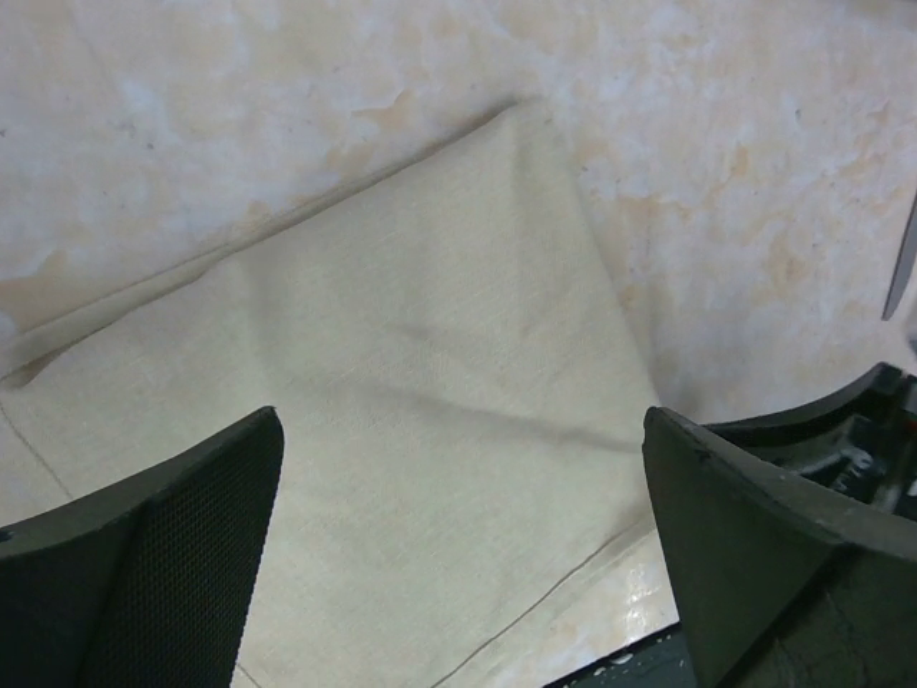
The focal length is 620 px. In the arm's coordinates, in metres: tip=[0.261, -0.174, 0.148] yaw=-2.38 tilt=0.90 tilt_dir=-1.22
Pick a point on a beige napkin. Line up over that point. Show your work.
Beige napkin: at (413, 321)
Spot straight below the gripper: (326, 369)
Gap right in the picture ≈ 0.038 m
Gap up in the picture ≈ 0.020 m
Picture right, in the arm's axes = (cos(yaw), sin(yaw)) = (cos(-2.38), sin(-2.38)) = (-0.724, -0.690)
Picture up, in the arm's axes = (-sin(yaw), cos(yaw)) = (0.690, -0.724)
Move = gap right · picture right + gap up · picture up = 0.038 · (-0.724, -0.690) + 0.020 · (0.690, -0.724) = (-0.014, -0.041) m
Target = tip + move = (0.261, -0.174) + (-0.014, -0.041) = (0.247, -0.215) m
Length of the move = √((-0.014)² + (-0.041)²) = 0.043 m
Lined up before moving (within 0.02 m)? 0.043 ≥ 0.02, so no
